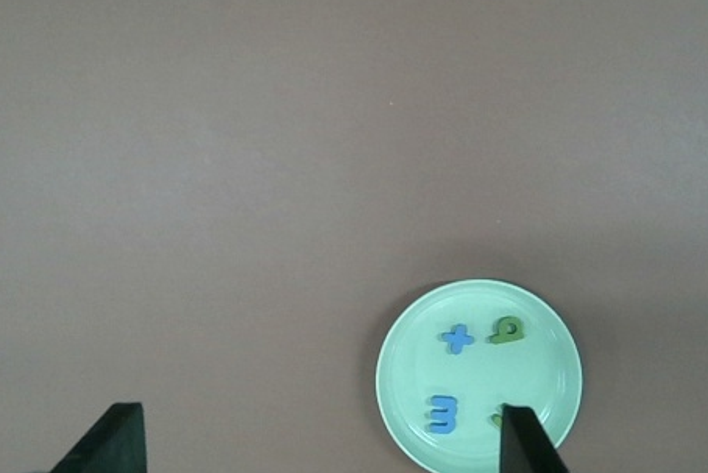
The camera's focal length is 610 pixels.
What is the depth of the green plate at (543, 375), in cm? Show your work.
True size ≈ 20.0 cm
Opposite edges: (388, 430), (565, 326)
Size in the image = √((565 − 388)² + (430 − 326)²) = 205 px
Depth = focal length × true size ÷ size in the image = 610 × 20.0 ÷ 205 = 59.5 cm
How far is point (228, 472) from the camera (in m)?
0.618
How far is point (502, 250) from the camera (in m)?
0.615
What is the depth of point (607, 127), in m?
0.615
